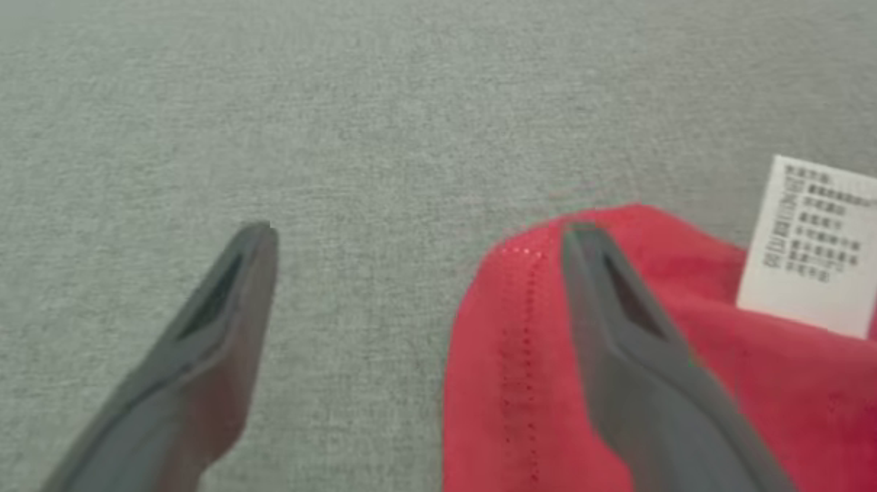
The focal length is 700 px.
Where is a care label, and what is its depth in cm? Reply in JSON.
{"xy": [832, 209], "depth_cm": 13.5}
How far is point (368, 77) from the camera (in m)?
0.24
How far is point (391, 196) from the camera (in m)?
0.19
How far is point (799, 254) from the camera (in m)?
0.14
